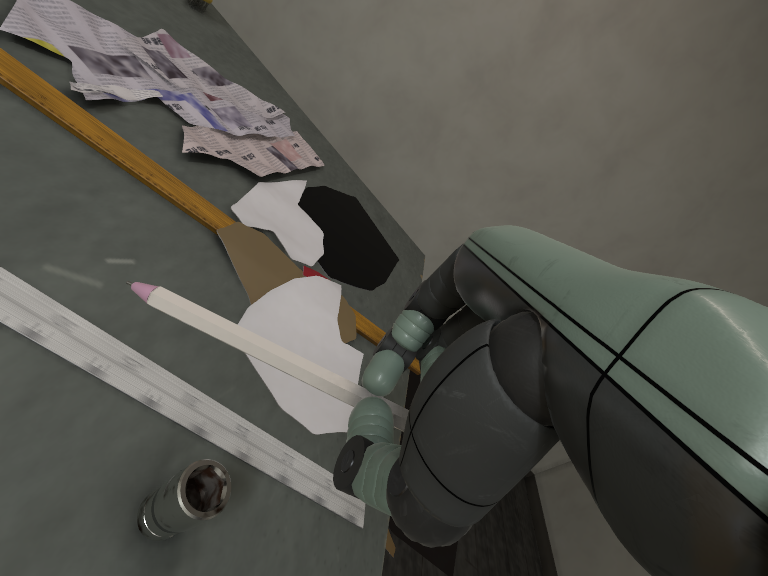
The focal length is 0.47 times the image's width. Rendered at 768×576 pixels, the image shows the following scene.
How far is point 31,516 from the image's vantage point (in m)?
0.196

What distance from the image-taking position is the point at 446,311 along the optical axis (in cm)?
18.2

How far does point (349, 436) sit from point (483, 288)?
0.091 metres

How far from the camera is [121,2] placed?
0.544m

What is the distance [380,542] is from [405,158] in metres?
1.743

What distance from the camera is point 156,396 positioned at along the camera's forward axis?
27.5cm

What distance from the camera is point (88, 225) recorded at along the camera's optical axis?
31.1cm

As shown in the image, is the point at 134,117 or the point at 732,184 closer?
the point at 134,117

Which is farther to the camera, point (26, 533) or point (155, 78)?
point (155, 78)

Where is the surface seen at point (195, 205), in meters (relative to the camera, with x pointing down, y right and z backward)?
(-0.091, -0.209, -0.415)

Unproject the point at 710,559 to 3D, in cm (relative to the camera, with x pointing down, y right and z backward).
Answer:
(3.8, 4.5, -5.2)

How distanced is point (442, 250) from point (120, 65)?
1.714 meters

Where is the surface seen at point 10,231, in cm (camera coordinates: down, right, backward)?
(-4.0, -26.3, -26.3)

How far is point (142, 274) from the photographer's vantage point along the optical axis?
0.325 meters

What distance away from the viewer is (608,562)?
2.028 m

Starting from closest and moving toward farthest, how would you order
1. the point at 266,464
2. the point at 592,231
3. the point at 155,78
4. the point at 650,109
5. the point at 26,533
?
the point at 26,533 → the point at 266,464 → the point at 155,78 → the point at 650,109 → the point at 592,231

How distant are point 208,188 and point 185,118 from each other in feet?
0.388

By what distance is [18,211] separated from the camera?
0.275 meters

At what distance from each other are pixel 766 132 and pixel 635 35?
71.3cm

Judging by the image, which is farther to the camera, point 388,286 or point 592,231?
point 592,231

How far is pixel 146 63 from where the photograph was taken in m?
0.500

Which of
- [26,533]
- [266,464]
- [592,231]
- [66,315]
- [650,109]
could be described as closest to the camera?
[26,533]

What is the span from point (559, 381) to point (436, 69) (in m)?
1.886
